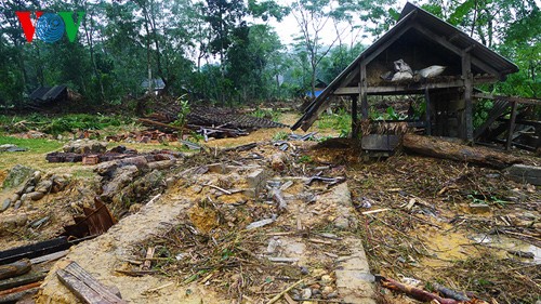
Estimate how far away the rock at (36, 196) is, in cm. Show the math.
Endpoints: (29, 197), (44, 193)
Real span: about 35.6 cm
Span in pixels = sqrt((44 - 29)^2 + (197 - 193)^2) = 16 px
Focal length: about 310 px
Depth = focal length * real span / span in pixels = 310 * 35.6 / 16 = 689.8 cm
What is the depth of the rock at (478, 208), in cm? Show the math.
Endpoints: (469, 208), (490, 208)
Real span: about 33.7 cm
Span in pixels = 490 - 469 = 21 px
Depth = focal length * real span / span in pixels = 310 * 33.7 / 21 = 497.5 cm
